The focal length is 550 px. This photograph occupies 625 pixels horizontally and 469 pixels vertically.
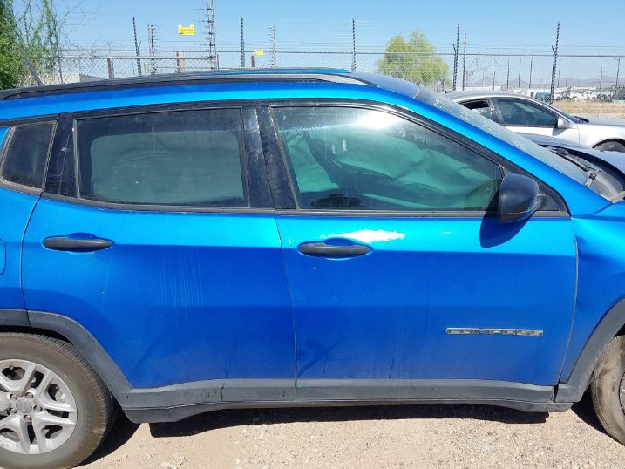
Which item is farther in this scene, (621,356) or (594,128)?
(594,128)

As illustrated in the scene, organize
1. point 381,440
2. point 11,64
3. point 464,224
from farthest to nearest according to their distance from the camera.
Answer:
1. point 11,64
2. point 381,440
3. point 464,224

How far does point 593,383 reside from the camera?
2596 mm

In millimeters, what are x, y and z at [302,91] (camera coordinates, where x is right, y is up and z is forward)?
(-42, 642, 2498)

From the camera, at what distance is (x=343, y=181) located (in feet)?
8.18

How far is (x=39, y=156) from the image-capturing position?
2.54 metres

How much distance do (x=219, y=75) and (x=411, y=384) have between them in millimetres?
1773

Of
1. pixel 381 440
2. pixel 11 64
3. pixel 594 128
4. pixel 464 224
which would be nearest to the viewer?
pixel 464 224

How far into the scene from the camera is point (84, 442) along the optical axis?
2656 mm

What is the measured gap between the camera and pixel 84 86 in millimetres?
2733

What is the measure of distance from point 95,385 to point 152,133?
120 cm

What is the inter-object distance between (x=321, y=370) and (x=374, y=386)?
26cm

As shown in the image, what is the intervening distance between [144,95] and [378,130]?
108 cm

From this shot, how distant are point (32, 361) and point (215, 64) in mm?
14153

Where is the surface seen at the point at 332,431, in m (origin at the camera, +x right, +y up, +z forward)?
(0.11, -1.05, 2.91)

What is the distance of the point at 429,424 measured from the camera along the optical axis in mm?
2939

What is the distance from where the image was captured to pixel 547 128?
28.0ft

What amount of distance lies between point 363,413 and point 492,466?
74 centimetres

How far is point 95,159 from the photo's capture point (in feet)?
8.35

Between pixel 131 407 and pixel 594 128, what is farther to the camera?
pixel 594 128

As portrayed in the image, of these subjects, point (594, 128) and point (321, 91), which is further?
point (594, 128)

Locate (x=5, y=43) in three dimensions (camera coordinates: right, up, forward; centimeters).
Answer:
(-571, 356, 1057)

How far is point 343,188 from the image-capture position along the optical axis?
97.8 inches
